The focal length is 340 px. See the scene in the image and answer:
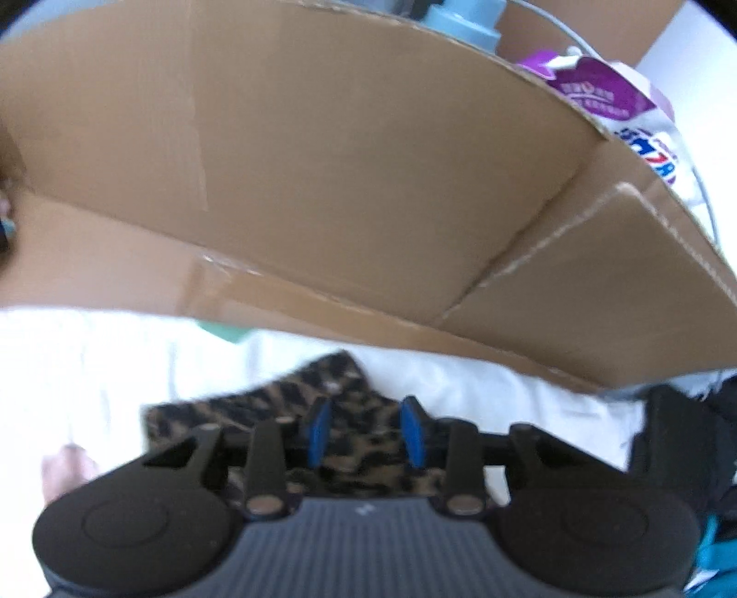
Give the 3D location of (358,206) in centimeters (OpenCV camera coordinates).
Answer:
(-0.5, -6.3, 18.2)

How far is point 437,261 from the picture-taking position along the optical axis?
20.7cm

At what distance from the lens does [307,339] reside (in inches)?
9.33

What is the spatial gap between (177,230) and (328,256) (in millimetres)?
133

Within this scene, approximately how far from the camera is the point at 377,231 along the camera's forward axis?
0.20m

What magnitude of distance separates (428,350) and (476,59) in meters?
0.21

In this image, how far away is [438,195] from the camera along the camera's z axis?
0.16m

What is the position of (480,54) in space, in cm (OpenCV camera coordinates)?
(4.3, -10.0, 9.3)

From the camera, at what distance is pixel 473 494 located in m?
0.06

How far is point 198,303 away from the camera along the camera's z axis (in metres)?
0.23

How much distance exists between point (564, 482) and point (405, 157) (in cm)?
14.5

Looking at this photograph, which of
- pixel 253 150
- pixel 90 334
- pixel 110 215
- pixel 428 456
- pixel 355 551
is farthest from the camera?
pixel 110 215

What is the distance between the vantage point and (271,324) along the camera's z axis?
0.24m

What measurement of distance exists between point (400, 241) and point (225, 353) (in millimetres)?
142

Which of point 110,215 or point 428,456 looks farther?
point 110,215

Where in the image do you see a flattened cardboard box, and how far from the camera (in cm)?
(322,161), 15.9 cm

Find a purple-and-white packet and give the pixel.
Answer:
(612, 97)

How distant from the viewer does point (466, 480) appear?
2.60 inches

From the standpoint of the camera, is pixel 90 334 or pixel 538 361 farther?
pixel 538 361
